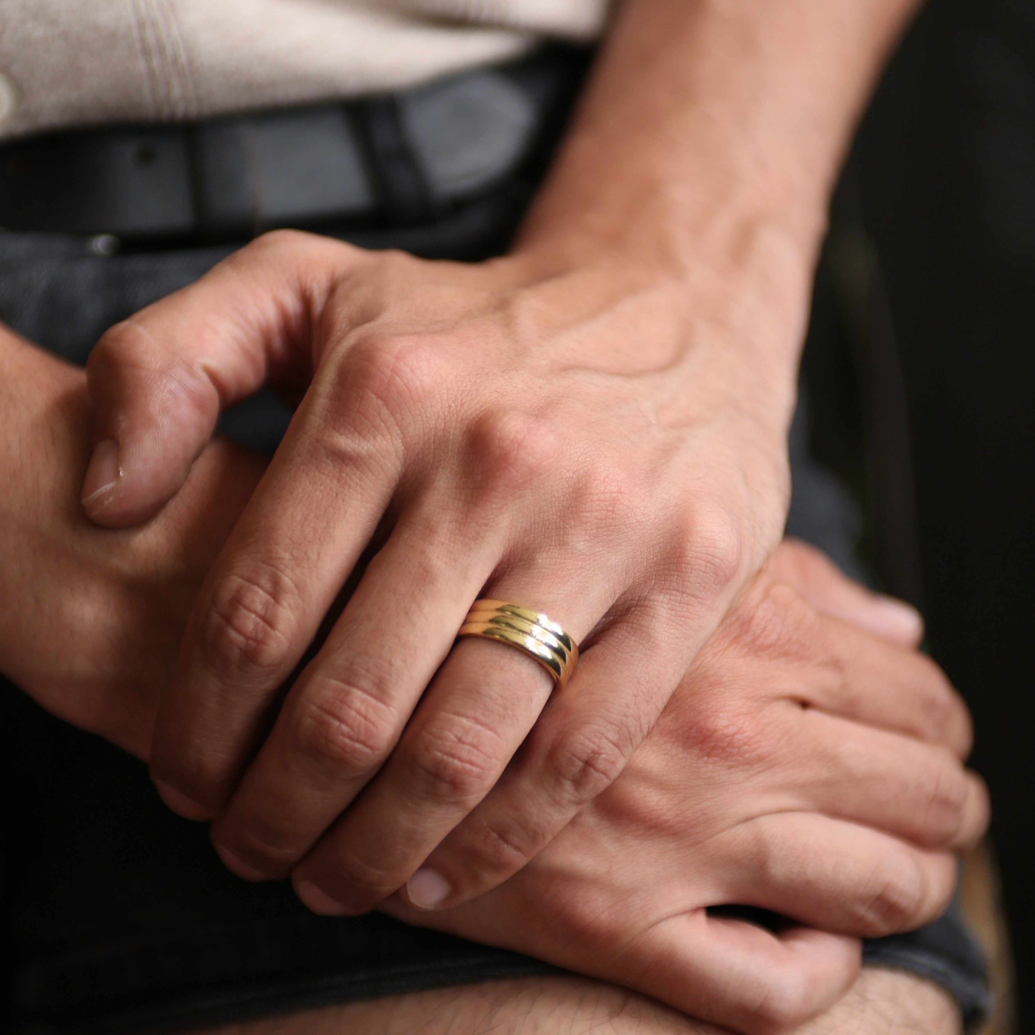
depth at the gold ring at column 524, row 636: 23 cm
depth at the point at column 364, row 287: 26 cm
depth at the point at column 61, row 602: 25 cm
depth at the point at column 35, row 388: 26 cm
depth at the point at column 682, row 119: 34 cm
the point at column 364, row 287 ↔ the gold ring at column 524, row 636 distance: 8 cm
